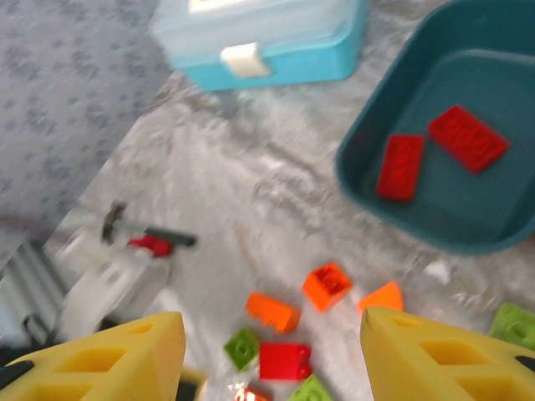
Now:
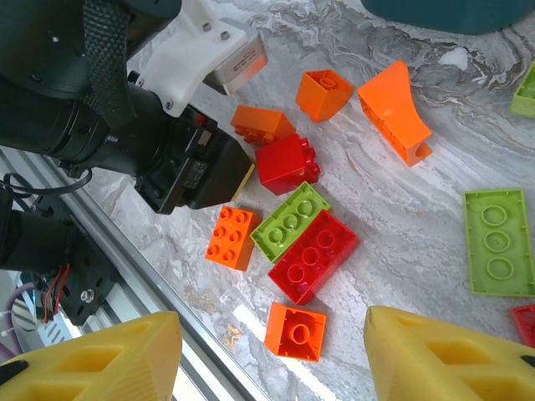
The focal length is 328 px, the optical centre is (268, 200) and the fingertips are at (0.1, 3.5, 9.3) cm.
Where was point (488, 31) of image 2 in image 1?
[465, 255]
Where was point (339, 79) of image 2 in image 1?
[341, 274]
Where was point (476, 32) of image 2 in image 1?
[455, 253]
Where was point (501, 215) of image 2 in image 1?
out of view
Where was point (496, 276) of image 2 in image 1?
out of view
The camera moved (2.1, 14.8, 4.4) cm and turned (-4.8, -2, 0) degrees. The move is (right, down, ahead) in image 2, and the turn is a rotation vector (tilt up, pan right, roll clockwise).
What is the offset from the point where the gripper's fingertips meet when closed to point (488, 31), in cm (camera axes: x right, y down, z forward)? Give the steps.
Match in image 1: (465, 255)
Lens distortion: small
With the camera's turn undone = (465, 255) rotated by (4.8, 2, 0) degrees = (479, 228)
Disparity in y = 228 - 31 = 197 px
Pixels from centre = 228 - 200 = 28 px
Depth = (focal length · move down - pixels from centre · move ahead) / disparity = (328 · 14.8 - 28 · 4.4) / 197 = (4854.4 - 123.2) / 197 = 4731.2 / 197 = 24.0 cm
Right of the camera ≈ 16.3 cm
Down from the camera ≈ -12.6 cm
From the fingertips = (right, down, depth) - fingertips = (16.3, -12.6, 24.0) - (0.1, 3.5, 9.3) = (16.2, -16.1, 14.7) cm
Would the fingertips close on that exact spot? no
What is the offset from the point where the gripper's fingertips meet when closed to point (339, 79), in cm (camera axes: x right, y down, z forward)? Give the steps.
Match in image 1: (341, 274)
Lens distortion: small
With the camera's turn undone = (341, 274) rotated by (4.8, 2, 0) degrees = (352, 246)
Disparity in y = 246 - 79 = 167 px
Pixels from centre = 246 - 200 = 46 px
Depth = (focal length · move down - pixels from centre · move ahead) / disparity = (328 · 14.8 - 46 · 4.4) / 167 = (4854.4 - 202.4) / 167 = 4652 / 167 = 27.9 cm
Right of the camera ≈ 6.1 cm
Down from the camera ≈ -10.4 cm
From the fingertips = (right, down, depth) - fingertips = (6.1, -10.4, 27.9) - (0.1, 3.5, 9.3) = (6.0, -13.9, 18.6) cm
Would the fingertips close on that exact spot? no
